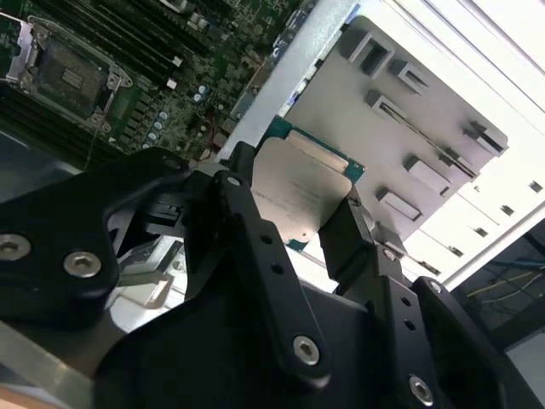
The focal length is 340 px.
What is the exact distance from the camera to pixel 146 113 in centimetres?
34.6

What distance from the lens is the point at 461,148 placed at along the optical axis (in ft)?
1.217

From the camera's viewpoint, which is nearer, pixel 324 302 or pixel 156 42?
pixel 324 302

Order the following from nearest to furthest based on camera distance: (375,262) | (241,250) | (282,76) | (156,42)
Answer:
(241,250) < (375,262) < (282,76) < (156,42)

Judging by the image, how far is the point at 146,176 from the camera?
9.4cm

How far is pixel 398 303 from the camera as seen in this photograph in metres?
0.090

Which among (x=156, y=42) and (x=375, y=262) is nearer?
(x=375, y=262)

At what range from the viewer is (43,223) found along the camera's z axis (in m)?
0.066

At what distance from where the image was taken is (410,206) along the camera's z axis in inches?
15.50

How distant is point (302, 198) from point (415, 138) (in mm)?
274

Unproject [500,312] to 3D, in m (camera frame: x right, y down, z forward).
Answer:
(1.110, 0.531, 1.615)

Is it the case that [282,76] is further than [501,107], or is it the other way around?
[501,107]

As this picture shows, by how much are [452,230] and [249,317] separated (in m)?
0.432

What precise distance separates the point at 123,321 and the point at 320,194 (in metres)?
0.221

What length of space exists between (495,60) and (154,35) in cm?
33.4

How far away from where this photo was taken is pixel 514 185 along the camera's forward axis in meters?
0.400

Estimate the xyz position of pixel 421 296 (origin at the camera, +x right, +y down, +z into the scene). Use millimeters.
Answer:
(48, 30, 108)

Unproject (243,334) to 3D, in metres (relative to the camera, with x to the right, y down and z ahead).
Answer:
(-0.006, 0.027, 0.069)

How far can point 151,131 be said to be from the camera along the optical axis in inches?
13.96

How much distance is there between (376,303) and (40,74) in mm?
378

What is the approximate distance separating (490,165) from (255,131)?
32.4 cm

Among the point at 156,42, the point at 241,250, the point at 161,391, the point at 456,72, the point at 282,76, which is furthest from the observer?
the point at 456,72

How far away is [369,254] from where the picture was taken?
12.1 centimetres
